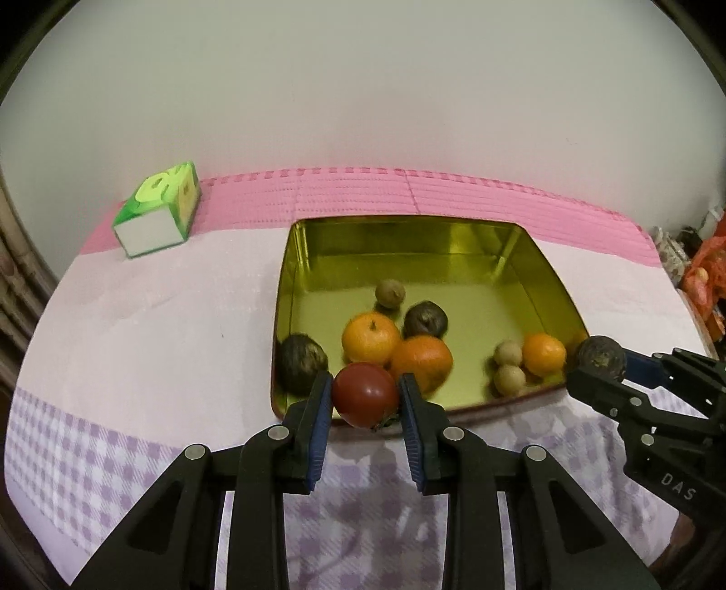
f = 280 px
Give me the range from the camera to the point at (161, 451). It's about 14.8 centimeters away.
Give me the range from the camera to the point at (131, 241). It's about 25.8 centimeters away.
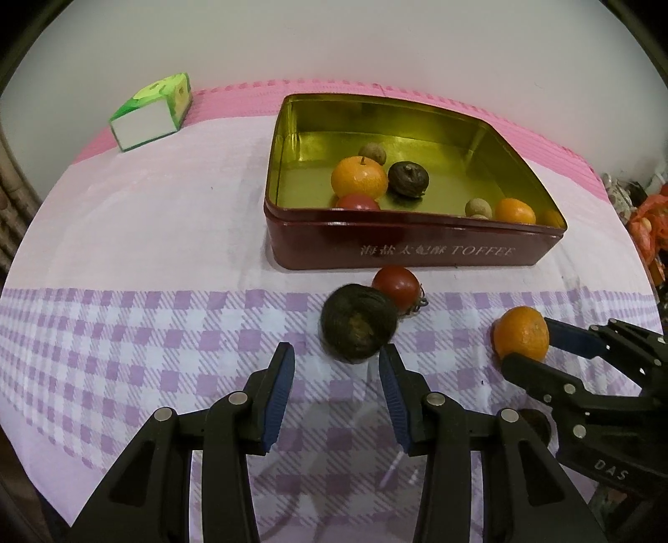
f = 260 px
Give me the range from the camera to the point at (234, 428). It's about 6.3 centimeters away.
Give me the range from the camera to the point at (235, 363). It's about 12.9 centimeters away.
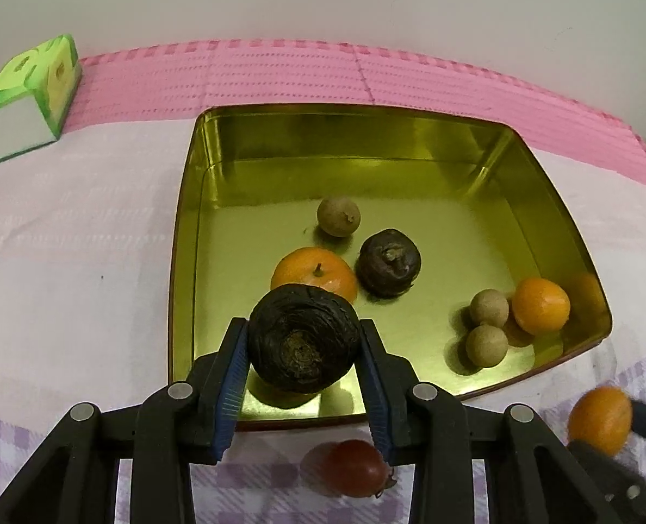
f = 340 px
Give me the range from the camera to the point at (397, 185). It's about 23.4 centimeters away.
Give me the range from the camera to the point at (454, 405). It's about 7.5 centimeters away.
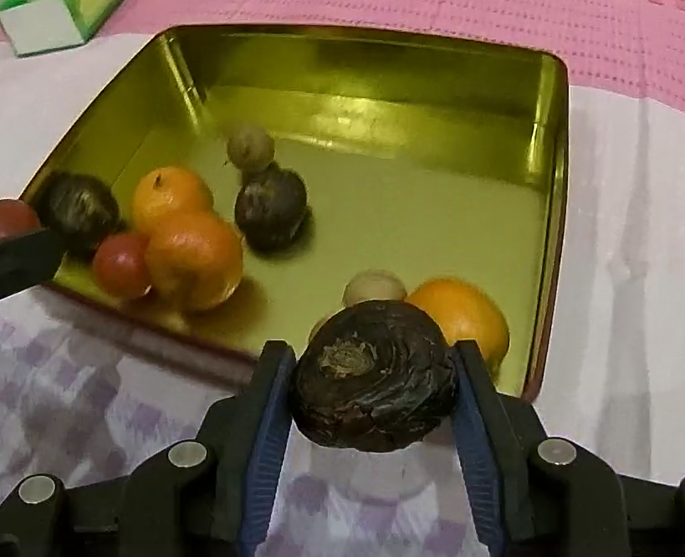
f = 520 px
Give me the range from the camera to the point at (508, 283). It's about 21.2 centimeters away.
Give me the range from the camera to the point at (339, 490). It's about 17.9 centimeters away.
